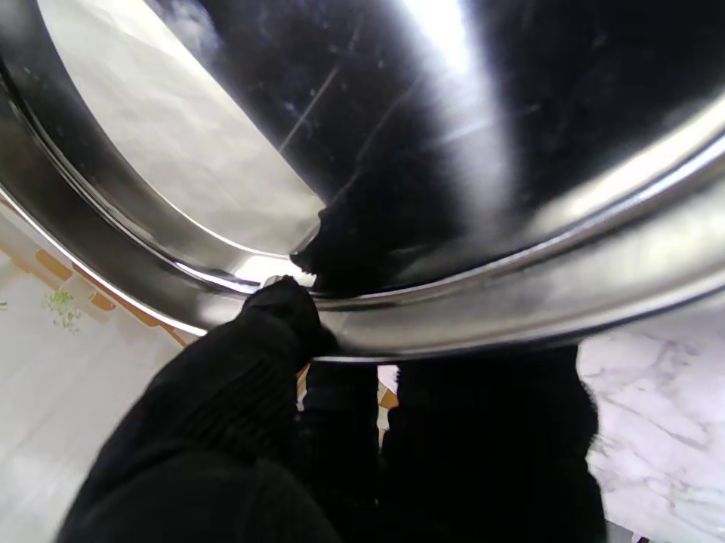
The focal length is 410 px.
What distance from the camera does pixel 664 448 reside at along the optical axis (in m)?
0.205

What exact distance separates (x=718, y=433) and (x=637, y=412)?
2.8 centimetres

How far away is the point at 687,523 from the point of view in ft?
0.850

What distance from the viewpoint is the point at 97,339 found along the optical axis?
62.8 cm

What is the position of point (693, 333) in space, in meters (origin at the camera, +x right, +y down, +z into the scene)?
(0.103, 0.020, 0.138)

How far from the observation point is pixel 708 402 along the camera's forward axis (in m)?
0.159

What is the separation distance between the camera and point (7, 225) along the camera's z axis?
608 millimetres

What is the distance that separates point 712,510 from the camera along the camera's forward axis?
0.740ft

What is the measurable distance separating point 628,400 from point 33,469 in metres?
0.702

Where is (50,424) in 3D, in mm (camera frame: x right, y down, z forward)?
(-455, 224, 546)

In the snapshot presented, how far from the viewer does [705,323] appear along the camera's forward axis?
0.132m

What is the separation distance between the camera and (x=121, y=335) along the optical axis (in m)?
0.658

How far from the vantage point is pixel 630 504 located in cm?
29.5

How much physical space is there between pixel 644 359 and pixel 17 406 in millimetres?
718

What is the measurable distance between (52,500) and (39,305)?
28.7cm

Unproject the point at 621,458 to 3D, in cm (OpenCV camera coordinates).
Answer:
(14.7, 10.7, 24.6)

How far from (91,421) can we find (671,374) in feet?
2.290
